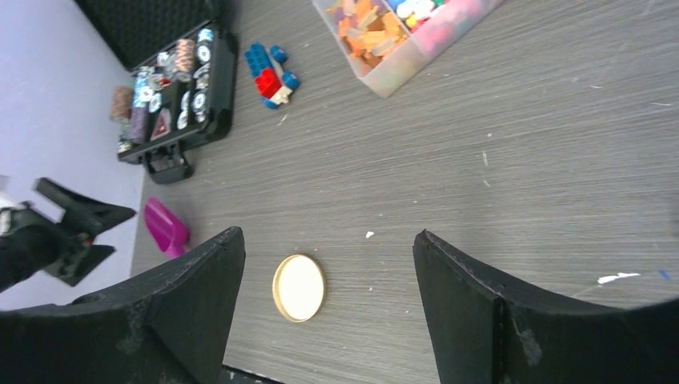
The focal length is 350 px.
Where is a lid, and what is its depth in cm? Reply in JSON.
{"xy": [298, 287], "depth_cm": 45.8}
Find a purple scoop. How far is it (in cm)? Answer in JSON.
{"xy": [166, 227], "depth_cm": 61.4}
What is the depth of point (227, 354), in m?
0.52
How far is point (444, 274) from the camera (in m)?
0.11
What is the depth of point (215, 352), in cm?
11.5
